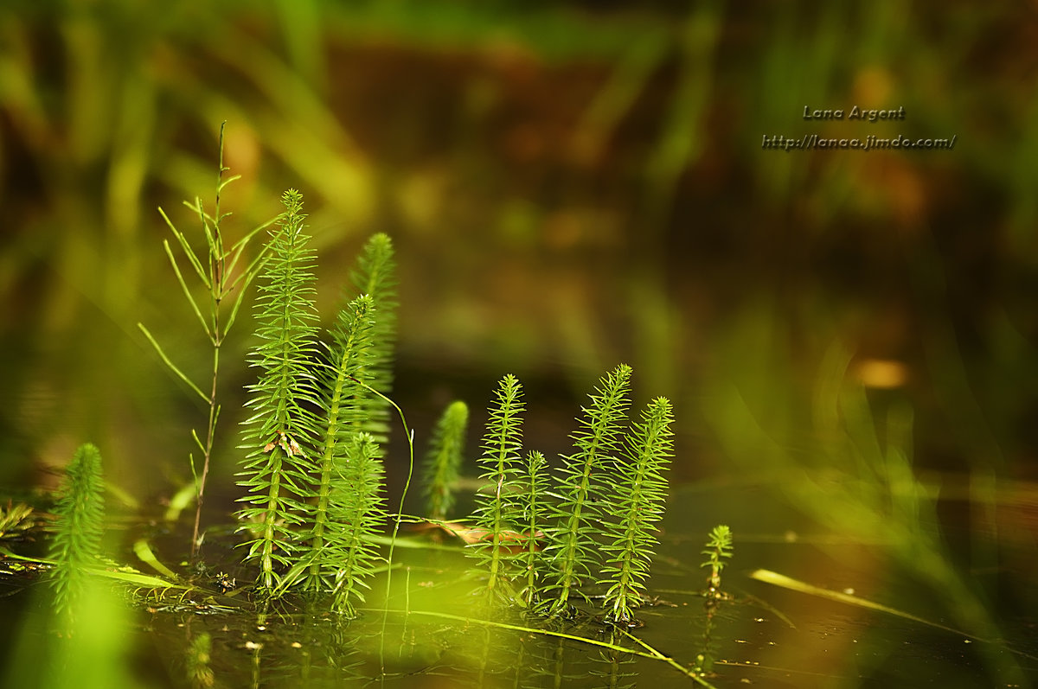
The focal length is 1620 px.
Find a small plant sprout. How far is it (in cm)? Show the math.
Location: (281, 402)
Endpoints: (269, 591), (294, 190)
Size in the image = √((294 - 269)² + (591 - 190)²) = 402 px
Actual size ≈ 18.9 cm
Depth = focal length · actual size / size in the image = 1620 · 18.9 / 402 = 76.2 cm
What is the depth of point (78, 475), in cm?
69.6
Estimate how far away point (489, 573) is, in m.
0.788
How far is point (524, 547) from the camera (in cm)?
78.5
